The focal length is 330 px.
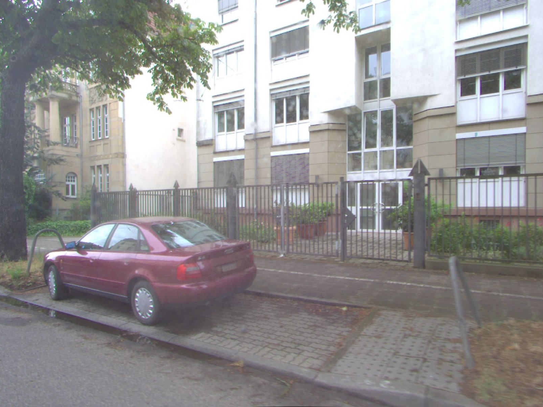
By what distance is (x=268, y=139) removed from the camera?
1661cm

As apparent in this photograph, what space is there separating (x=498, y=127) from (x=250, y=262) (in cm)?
1076

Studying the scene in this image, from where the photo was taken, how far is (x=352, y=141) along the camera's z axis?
15.1 m

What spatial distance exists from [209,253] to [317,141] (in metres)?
11.4

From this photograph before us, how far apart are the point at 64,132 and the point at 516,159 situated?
98.9 ft

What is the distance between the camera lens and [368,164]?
1574 cm

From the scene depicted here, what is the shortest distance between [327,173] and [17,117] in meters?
10.7

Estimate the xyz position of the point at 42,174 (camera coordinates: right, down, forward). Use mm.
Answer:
(-16687, -1999, 25591)

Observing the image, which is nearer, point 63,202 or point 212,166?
point 212,166

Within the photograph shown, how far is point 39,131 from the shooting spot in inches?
1009

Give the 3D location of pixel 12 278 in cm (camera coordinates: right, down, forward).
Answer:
(-553, 156, 748)

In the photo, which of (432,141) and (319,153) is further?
(319,153)

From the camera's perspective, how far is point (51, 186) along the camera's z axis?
22.8 meters

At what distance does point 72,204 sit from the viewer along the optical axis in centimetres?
2518

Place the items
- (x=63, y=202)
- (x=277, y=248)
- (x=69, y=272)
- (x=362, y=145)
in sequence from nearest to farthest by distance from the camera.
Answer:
(x=69, y=272) < (x=277, y=248) < (x=362, y=145) < (x=63, y=202)

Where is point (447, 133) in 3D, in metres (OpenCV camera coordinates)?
(6.61, -2.51, 12.13)

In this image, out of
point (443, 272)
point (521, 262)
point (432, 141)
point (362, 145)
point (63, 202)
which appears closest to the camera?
point (443, 272)

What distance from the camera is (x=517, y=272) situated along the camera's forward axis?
6144 millimetres

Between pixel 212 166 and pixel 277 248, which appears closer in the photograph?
pixel 277 248

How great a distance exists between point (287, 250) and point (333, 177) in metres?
6.57

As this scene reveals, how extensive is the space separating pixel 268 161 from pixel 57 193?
595 inches

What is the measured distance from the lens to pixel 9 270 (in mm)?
7825

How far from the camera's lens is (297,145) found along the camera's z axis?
1570 centimetres
